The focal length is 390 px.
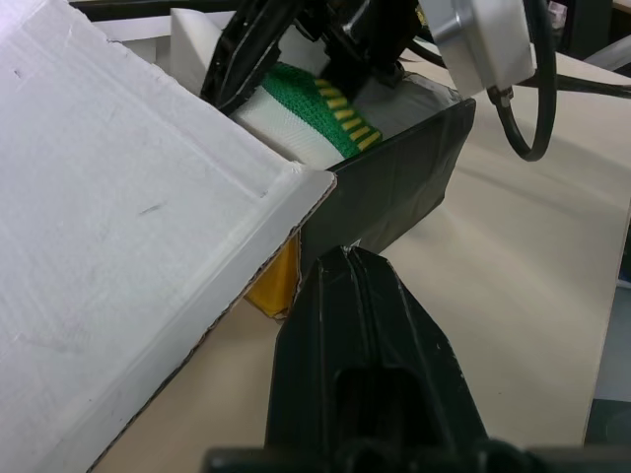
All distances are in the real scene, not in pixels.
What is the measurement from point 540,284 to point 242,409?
169 millimetres

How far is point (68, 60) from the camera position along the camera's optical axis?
0.15 meters

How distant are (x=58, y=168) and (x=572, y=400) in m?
0.22

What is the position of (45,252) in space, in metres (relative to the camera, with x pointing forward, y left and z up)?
(0.113, 0.080, -0.004)

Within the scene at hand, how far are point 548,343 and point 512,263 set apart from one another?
51 millimetres

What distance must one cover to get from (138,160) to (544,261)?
21.7 centimetres

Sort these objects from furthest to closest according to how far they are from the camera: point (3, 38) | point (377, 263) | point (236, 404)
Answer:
1. point (3, 38)
2. point (236, 404)
3. point (377, 263)

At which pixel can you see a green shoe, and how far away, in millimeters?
(315, 109), 153 millimeters

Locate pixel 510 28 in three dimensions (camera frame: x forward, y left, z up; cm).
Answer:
(11.4, -5.8, 6.3)

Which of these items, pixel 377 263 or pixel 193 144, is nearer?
pixel 377 263

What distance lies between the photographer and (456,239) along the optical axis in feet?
0.73

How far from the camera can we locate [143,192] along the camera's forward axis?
0.11 m

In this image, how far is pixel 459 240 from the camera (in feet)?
0.73

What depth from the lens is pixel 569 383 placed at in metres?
0.17

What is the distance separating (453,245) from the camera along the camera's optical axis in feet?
0.72

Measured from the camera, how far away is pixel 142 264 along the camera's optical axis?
102 mm

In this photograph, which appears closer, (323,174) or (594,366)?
(323,174)

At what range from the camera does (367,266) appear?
0.265 ft
